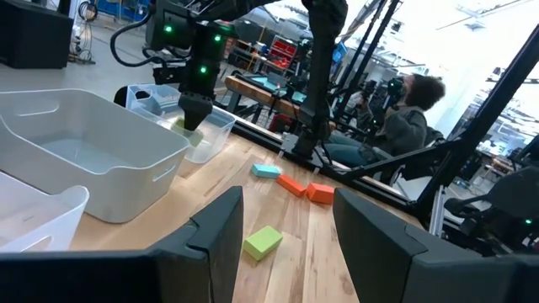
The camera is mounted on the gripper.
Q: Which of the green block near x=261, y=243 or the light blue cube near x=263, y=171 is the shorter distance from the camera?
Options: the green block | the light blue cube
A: the green block
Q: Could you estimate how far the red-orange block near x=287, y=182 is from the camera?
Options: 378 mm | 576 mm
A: 576 mm
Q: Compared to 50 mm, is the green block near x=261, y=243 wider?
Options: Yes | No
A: No
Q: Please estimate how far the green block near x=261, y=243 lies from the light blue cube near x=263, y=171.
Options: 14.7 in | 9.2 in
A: 9.2 in
